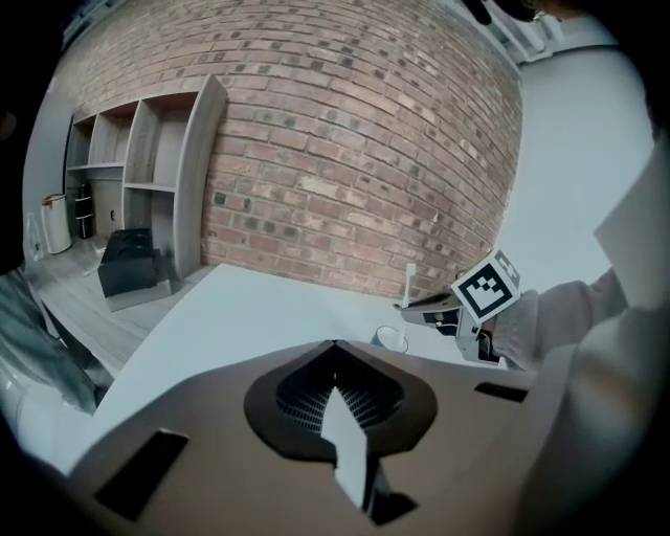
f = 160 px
pale cup (x, y)	[391, 337]
distance the surface at [409, 162] to the surface at [393, 195]	13.6 cm
depth order the surface at [433, 227] vs the white table located at [240, 313] - farther	the surface at [433, 227]
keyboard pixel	no keyboard visible
